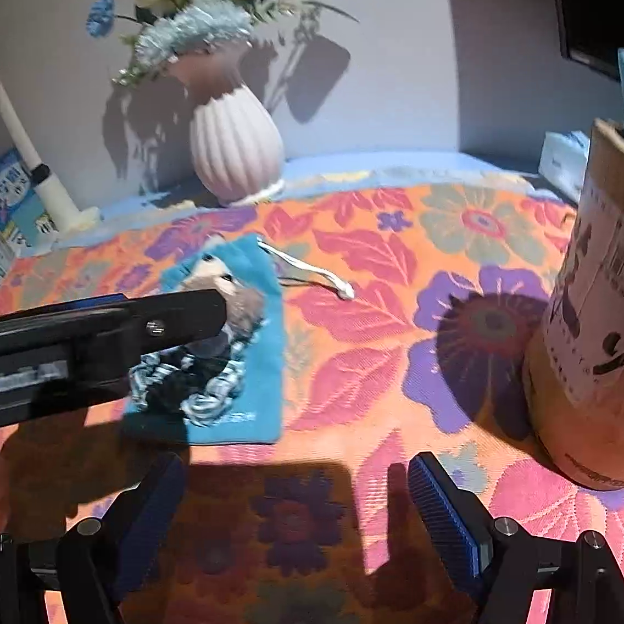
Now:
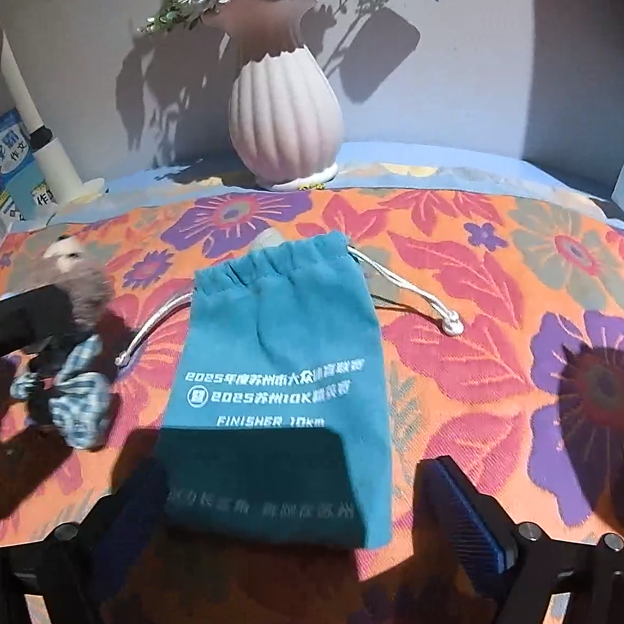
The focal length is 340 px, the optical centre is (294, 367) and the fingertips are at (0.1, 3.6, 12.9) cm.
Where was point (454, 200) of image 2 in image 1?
[373, 196]
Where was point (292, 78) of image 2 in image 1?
[234, 115]
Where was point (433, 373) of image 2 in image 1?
[327, 325]
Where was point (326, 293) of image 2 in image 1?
[245, 276]
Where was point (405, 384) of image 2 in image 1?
[305, 333]
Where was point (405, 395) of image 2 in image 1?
[304, 341]
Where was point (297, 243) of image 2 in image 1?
[226, 243]
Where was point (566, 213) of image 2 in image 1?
[479, 191]
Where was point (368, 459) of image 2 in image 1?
[268, 383]
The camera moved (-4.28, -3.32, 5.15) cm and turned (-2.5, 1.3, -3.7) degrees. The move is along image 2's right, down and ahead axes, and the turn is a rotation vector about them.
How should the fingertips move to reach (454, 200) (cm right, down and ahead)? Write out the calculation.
In image 1: (373, 196)
Lens distortion: too large to triangulate
Depth ≈ 20.1 cm
Right of the camera ≈ 11.4 cm
Down from the camera ≈ -11.9 cm
Offset = (right, down, depth) - fingertips = (11.4, -11.9, 20.1) - (0.1, 3.6, 12.9) = (11.3, -15.5, 7.2) cm
Between the fingers? no
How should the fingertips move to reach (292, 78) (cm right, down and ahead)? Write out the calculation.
In image 1: (234, 115)
Lens distortion: too large to triangulate
Depth ≈ 17.4 cm
Right of the camera ≈ -0.1 cm
Down from the camera ≈ -20.2 cm
Offset = (right, down, depth) - fingertips = (-0.1, -20.2, 17.4) - (0.1, 3.6, 12.9) = (-0.2, -23.8, 4.5) cm
Between the fingers? no
